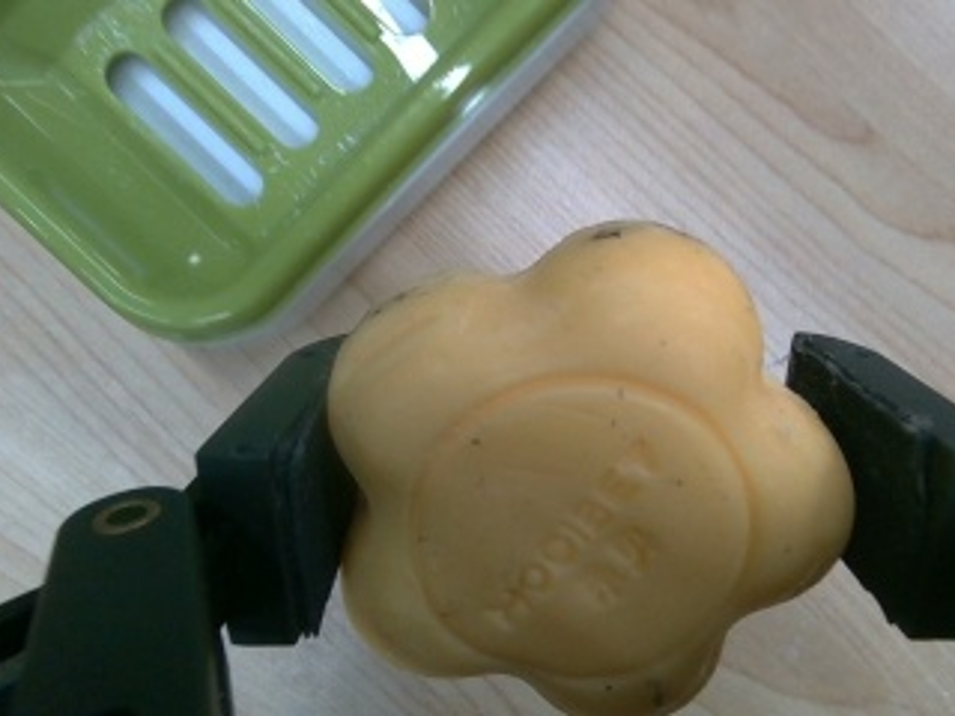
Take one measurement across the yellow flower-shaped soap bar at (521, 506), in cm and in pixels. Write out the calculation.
Physical span ≈ 5.4 cm
Edge pixels: (343, 568), (806, 408)
Span in pixels = sqrt((806 - 343)^2 + (568 - 408)^2) = 490 px
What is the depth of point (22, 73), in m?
0.131
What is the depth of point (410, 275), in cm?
15.3
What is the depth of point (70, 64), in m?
0.134
